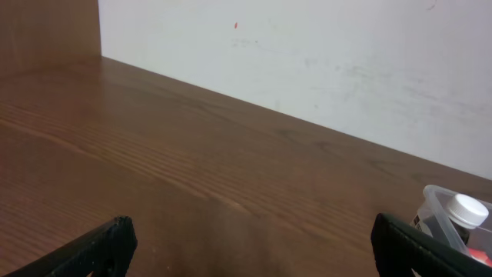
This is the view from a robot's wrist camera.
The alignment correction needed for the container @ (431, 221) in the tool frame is 201 millimetres to the right and 128 millimetres down.
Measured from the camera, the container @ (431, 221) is 269 millimetres away.
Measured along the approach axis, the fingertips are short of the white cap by 118 millimetres.
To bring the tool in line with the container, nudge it right.
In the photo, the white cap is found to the right of the gripper.
